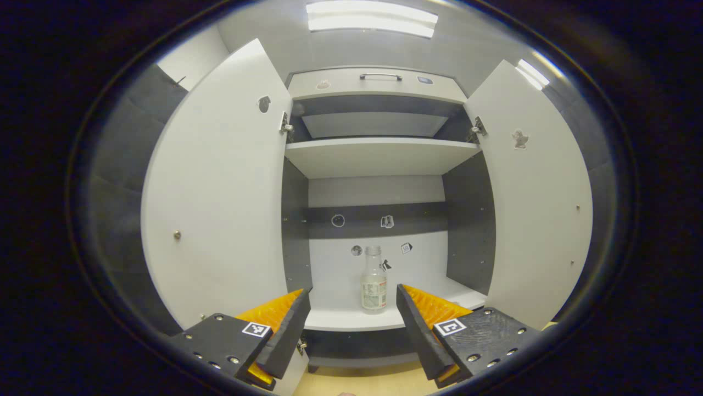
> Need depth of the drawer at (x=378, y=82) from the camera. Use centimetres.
around 39 centimetres
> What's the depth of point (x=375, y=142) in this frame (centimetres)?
around 37 centimetres
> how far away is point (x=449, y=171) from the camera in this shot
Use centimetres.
around 56 centimetres
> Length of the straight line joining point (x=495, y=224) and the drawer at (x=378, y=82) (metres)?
around 0.53 metres
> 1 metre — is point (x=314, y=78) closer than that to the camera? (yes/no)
yes
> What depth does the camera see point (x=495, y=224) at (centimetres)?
around 32 centimetres
